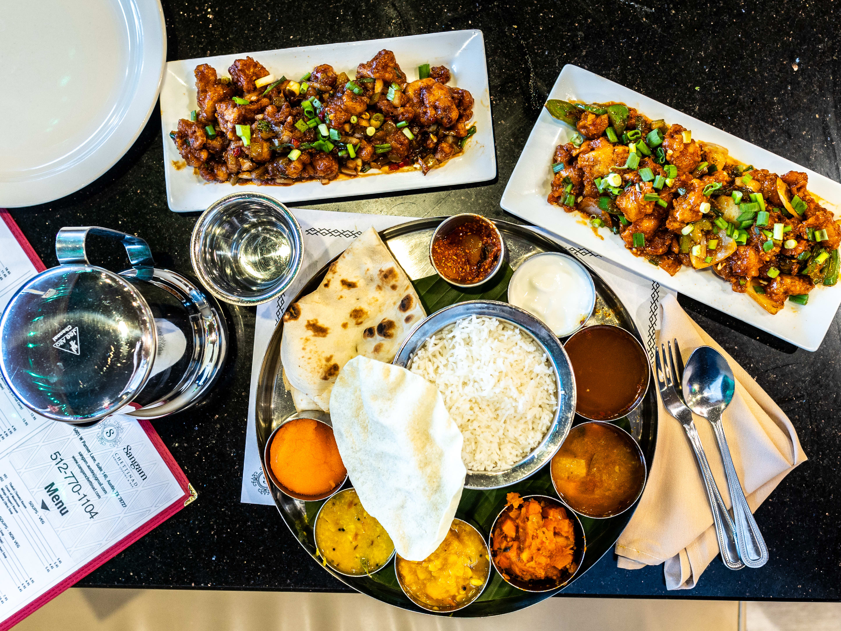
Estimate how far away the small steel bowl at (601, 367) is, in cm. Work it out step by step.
Edges: (606, 324), (606, 420)
Physical size ~ 7.8 cm
Apparent size = 420 - 324 = 96 px
Focal length ~ 610 px
Depth = focal length * physical size / apparent size = 610 * 7.8 / 96 = 49.6 cm
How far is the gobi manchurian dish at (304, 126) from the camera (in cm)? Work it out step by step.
Edges: (169, 134), (471, 119)
Physical size ~ 26.1 cm
Apparent size = sqrt((471 - 169)**2 + (134 - 119)**2) = 302 px
Depth = focal length * physical size / apparent size = 610 * 26.1 / 302 = 52.7 cm
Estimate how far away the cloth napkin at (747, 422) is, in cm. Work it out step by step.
Edges: (675, 299), (625, 569)
Physical size ~ 23.4 cm
Apparent size = sqrt((675 - 625)**2 + (569 - 299)**2) = 275 px
Depth = focal length * physical size / apparent size = 610 * 23.4 / 275 = 51.9 cm
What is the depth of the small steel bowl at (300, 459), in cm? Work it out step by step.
Edges: (266, 469), (346, 470)
Physical size ~ 6.7 cm
Apparent size = sqrt((346 - 266)**2 + (470 - 469)**2) = 80 px
Depth = focal length * physical size / apparent size = 610 * 6.7 / 80 = 51.1 cm
